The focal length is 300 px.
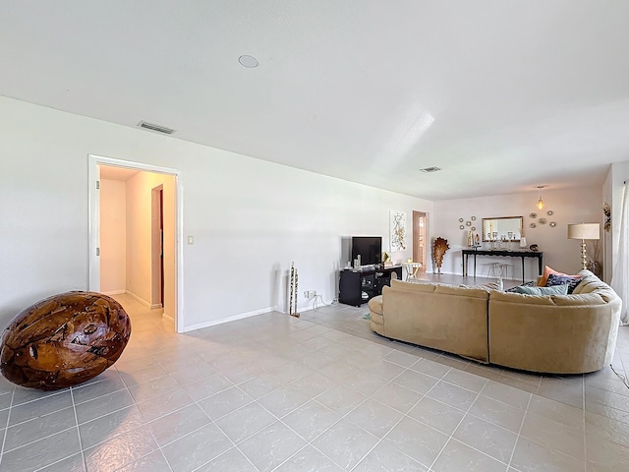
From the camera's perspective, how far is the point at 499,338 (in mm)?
2732

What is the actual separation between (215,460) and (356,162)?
3890 mm

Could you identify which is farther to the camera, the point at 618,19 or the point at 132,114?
the point at 132,114

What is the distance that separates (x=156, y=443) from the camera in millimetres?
1706

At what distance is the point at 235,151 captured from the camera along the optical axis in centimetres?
405

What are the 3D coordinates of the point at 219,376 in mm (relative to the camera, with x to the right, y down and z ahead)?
(-814, 1202, 2533)

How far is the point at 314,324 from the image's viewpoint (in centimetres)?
407

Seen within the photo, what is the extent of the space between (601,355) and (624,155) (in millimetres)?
3139

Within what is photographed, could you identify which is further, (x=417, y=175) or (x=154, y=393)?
(x=417, y=175)

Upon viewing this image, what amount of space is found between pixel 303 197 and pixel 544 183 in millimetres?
5138

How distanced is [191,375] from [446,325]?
97.3 inches

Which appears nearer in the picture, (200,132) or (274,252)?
(200,132)

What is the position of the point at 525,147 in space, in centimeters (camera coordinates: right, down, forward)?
(266, -112, 372)

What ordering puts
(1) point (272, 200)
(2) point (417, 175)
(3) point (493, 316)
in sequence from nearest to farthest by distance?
(3) point (493, 316), (1) point (272, 200), (2) point (417, 175)

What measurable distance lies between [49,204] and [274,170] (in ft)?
8.89

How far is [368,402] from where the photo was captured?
213 cm

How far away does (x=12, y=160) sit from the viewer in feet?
8.46

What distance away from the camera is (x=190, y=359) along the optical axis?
9.41ft

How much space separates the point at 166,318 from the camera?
13.6 feet

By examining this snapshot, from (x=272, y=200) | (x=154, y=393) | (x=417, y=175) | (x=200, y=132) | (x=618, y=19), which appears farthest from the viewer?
(x=417, y=175)

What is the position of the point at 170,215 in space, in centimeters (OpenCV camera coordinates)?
(-191, -27, 393)

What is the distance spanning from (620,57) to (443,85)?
1.04m

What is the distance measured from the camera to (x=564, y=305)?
8.32 ft
